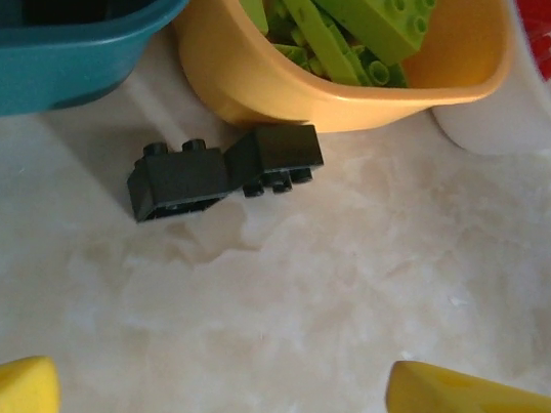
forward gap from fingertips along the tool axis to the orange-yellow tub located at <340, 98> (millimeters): 78
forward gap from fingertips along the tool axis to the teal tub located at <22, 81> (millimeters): 60
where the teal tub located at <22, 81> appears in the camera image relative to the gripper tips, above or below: above
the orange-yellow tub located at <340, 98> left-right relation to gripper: right
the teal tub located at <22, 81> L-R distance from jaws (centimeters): left by 6.1
